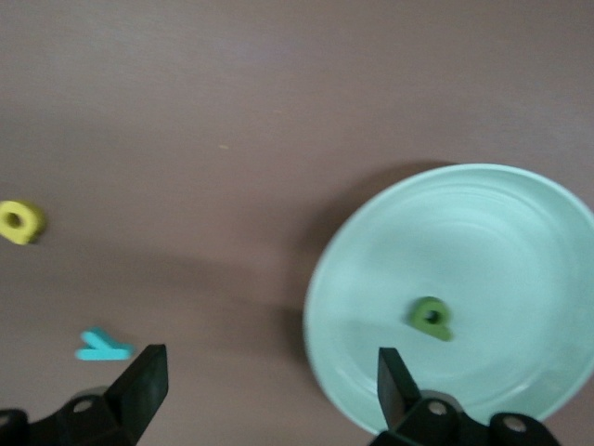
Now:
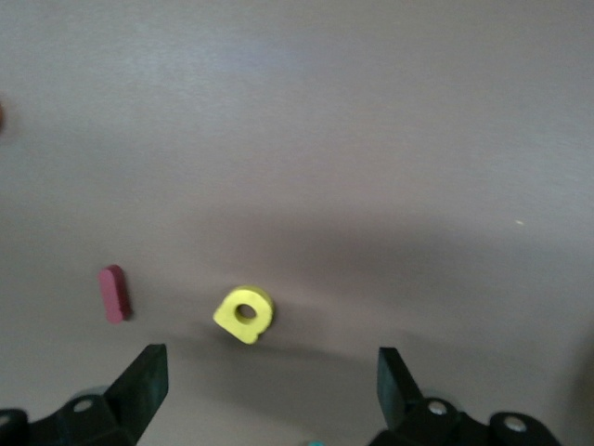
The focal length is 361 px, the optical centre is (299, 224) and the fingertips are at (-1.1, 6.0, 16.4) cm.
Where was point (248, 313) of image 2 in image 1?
[17, 220]
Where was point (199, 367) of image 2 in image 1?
out of view
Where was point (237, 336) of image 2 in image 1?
[9, 238]
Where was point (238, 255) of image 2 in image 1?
[8, 175]
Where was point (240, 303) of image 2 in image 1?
[9, 212]
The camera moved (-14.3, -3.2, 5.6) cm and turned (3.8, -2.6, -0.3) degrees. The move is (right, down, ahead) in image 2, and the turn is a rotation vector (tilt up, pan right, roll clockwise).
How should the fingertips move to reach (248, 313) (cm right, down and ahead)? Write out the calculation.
Match in image 1: (17, 220)
Lens distortion: small
With the camera's turn undone = (17, 220) rotated by (-3.8, 2.6, 0.3) degrees = (42, 242)
Parallax in x = 42 - 248 = -206 px
Pixels from centre = 42 - 299 = -257 px
Depth = (focal length · move right - pixels from centre · move ahead) / parallax = (361 · (-14.3) - (-257) · 5.6) / (-206) = (-5162.3 - (-1439.2)) / (-206) = -3723.1 / (-206) = 18.1 cm
Right of the camera = (x - centre x) · depth / focal length = (248 - 299) · 18.1 / 361 = -2.6 cm
Down from the camera = (y - centre y) · depth / focal length = (313 - 224) · 18.1 / 361 = 4.5 cm
From the fingertips = (right, down, depth) - fingertips = (-2.6, 4.5, 18.1) - (-1.1, 6.0, 16.4) = (-1.5, -1.5, 1.7) cm
Would the fingertips close on that exact spot? no
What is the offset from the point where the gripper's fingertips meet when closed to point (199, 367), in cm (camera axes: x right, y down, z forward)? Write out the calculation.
Match in image 1: out of view, so can't triangulate
Estimated depth ≈ 19.0 cm
Right of the camera = (x - centre x) · depth / focal length = (199 - 299) · 19.0 / 361 = -5.3 cm
Down from the camera = (y - centre y) · depth / focal length = (367 - 224) · 19.0 / 361 = 7.5 cm
From the fingertips = (right, down, depth) - fingertips = (-5.3, 7.5, 19.0) - (-1.1, 6.0, 16.4) = (-4.2, 1.5, 2.6) cm
Would the fingertips close on that exact spot? no
